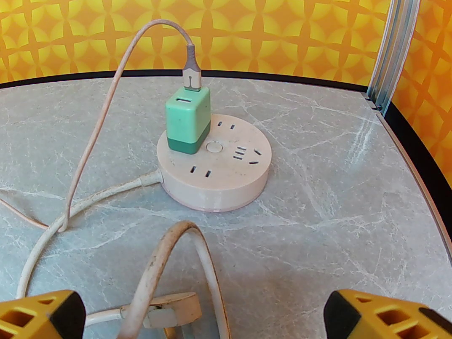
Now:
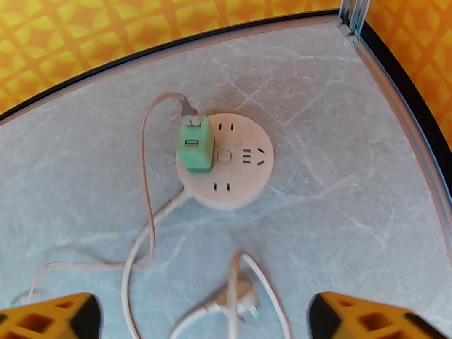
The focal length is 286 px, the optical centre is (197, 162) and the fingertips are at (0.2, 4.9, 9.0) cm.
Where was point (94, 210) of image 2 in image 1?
[53, 169]
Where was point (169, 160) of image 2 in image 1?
[152, 148]
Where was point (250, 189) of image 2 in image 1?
[233, 183]
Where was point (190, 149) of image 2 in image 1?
[179, 103]
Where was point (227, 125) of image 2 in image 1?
[227, 124]
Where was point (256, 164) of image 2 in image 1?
[248, 162]
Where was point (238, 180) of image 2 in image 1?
[221, 171]
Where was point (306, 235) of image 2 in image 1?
[291, 266]
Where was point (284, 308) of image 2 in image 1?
out of view
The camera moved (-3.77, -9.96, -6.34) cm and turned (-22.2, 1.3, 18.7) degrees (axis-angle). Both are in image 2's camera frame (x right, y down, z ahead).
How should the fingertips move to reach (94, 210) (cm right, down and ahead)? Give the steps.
In image 1: (53, 169)
Lens distortion: small
Without the rotation = (53, 169) rotated by (22.2, -1.3, -18.7) degrees = (31, 106)
Parallax in y = 106 - 210 = -104 px
Pixels from centre = 106 - 162 = -56 px
Depth = (focal length × move down - pixels from centre × move ahead) / parallax = (286 × (-9.96) - (-56) × (-6.34)) / (-104) = (-2848.56 - 355.04) / (-104) = -3203.6 / (-104) = 30.8 cm
Right of the camera ≈ -11.9 cm
Down from the camera ≈ 5.5 cm
From the fingertips = (right, down, depth) - fingertips = (-11.9, 5.5, 30.8) - (0.2, 4.9, 9.0) = (-12.1, 0.6, 21.8) cm
Would closing now pinch that exact spot? no
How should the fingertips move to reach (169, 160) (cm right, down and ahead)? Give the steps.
In image 1: (152, 148)
Lens distortion: small
Without the rotation = (152, 148) rotated by (22.2, -1.3, -18.7) degrees = (119, 49)
Parallax in y = 49 - 160 = -111 px
Pixels from centre = 49 - 162 = -113 px
Depth = (focal length × move down - pixels from centre × move ahead) / parallax = (286 × (-9.96) - (-113) × (-6.34)) / (-111) = (-2848.56 - 716.42) / (-111) = -3564.98 / (-111) = 32.1 cm
Right of the camera = (x - centre x) × depth / focal length = (169 - 197) × 32.1 / 286 = -3.1 cm
Down from the camera = (y - centre y) × depth / focal length = (160 - 162) × 32.1 / 286 = -0.2 cm
From the fingertips = (right, down, depth) - fingertips = (-3.1, -0.2, 32.1) - (0.2, 4.9, 9.0) = (-3.3, -5.1, 23.1) cm
Would closing now pinch that exact spot? no
